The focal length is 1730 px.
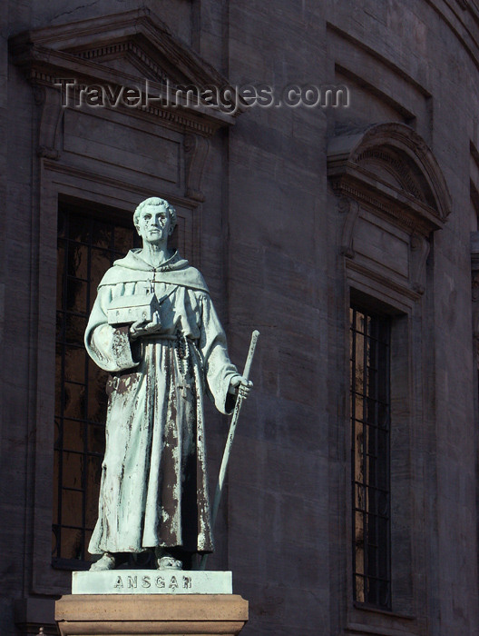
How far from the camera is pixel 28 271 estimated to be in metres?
18.3

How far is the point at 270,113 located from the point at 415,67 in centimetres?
494

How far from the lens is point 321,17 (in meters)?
23.5

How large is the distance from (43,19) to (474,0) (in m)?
11.4

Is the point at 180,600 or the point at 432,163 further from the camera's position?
the point at 432,163

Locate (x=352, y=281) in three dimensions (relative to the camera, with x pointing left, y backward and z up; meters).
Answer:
(-1.53, -23.47, 0.50)

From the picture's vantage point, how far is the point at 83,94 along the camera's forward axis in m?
19.2

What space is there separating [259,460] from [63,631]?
29.6 ft

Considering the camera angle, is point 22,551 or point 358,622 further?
point 358,622

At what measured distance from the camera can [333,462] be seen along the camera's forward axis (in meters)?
22.4

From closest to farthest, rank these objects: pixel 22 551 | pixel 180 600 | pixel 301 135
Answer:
1. pixel 180 600
2. pixel 22 551
3. pixel 301 135

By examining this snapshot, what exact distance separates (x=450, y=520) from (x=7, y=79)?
34.6 feet

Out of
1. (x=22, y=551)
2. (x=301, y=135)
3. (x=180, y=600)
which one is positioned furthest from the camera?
(x=301, y=135)

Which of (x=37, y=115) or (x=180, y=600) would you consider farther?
(x=37, y=115)

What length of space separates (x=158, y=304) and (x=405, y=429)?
1262cm

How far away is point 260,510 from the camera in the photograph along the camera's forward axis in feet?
67.4

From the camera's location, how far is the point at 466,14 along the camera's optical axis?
2812cm

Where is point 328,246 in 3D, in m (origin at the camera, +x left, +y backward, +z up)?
(-1.19, -22.98, 0.95)

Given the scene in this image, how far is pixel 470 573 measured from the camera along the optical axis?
85.8 ft

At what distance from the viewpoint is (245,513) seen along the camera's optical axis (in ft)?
66.5

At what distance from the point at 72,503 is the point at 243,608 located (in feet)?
24.2

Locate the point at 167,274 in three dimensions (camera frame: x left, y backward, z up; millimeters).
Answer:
(537, -12875, 321)

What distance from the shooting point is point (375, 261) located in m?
24.2
